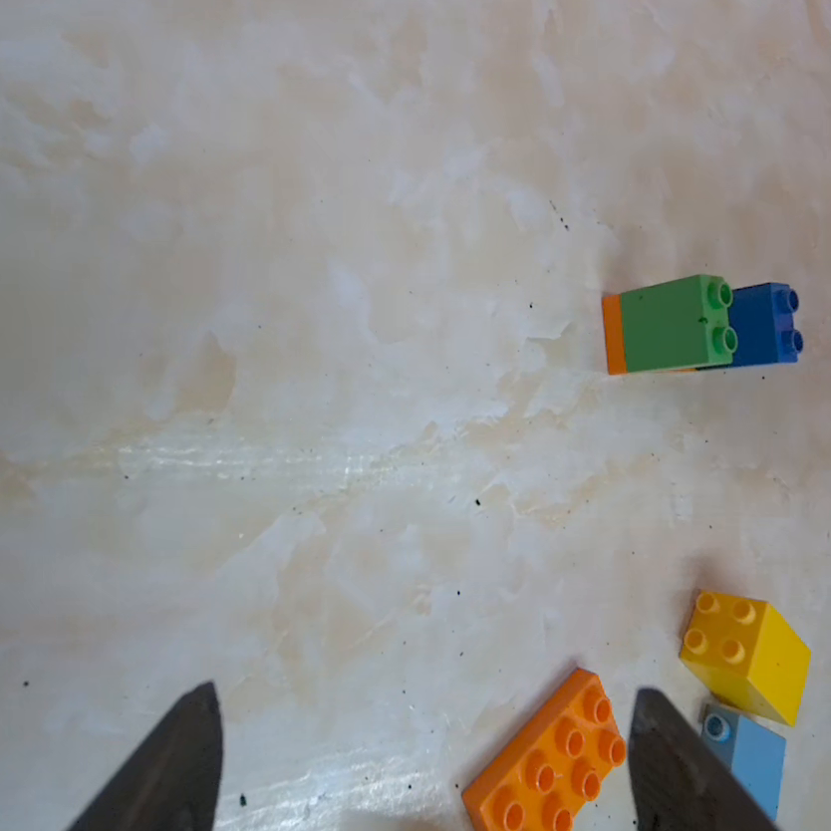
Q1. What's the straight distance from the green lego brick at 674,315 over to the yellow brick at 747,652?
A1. about 5.2 inches

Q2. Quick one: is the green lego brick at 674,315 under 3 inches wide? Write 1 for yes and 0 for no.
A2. 1

